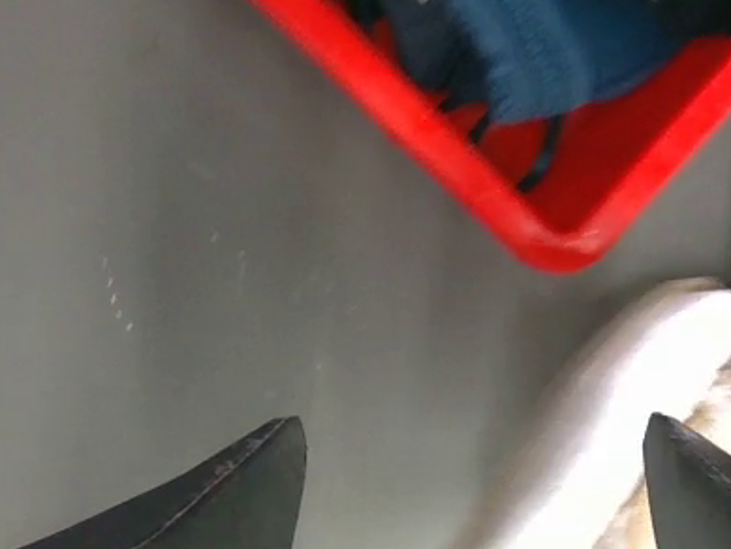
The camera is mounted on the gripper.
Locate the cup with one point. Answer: No cup in view, so I can't say.
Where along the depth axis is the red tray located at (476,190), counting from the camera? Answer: 0.235 metres.
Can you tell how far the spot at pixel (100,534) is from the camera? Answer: Its depth is about 0.089 metres.
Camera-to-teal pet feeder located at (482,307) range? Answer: I can't spot any teal pet feeder.
